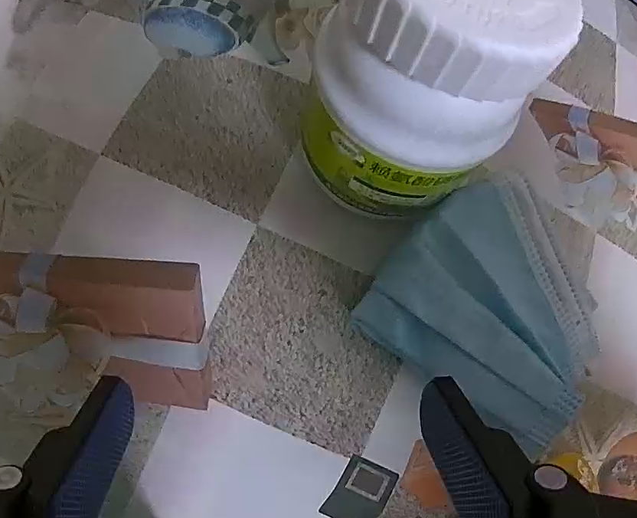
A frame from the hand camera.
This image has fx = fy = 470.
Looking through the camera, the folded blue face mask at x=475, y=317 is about 0.147 meters away.
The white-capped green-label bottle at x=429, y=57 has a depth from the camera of 0.080 meters.
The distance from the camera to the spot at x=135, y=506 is 0.140 meters.
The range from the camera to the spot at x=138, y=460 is 0.144 meters.
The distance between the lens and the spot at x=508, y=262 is 0.151 meters.
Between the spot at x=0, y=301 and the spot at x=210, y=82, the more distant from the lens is the spot at x=210, y=82.
